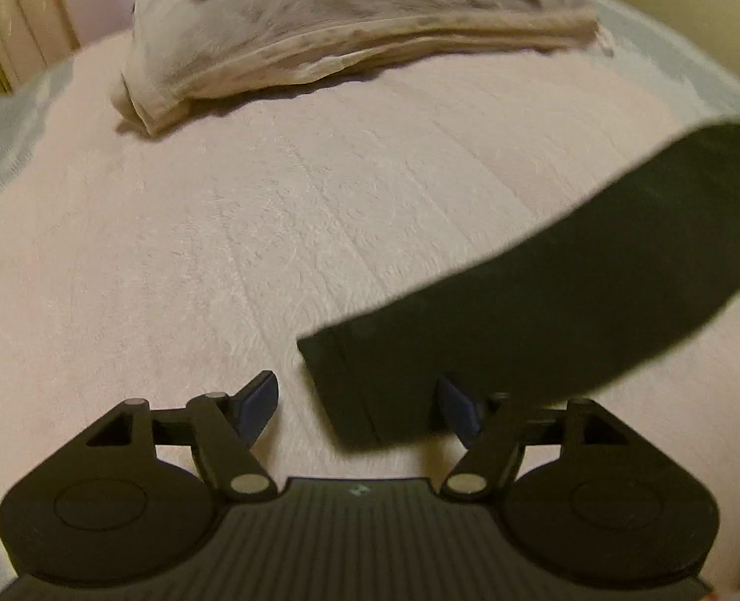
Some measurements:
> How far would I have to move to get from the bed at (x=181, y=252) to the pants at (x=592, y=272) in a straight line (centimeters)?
26.0
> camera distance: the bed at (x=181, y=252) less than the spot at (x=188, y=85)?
Yes
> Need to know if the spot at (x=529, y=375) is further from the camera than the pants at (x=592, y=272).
No
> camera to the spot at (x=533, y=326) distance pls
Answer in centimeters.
18.2
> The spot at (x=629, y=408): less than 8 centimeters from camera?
No
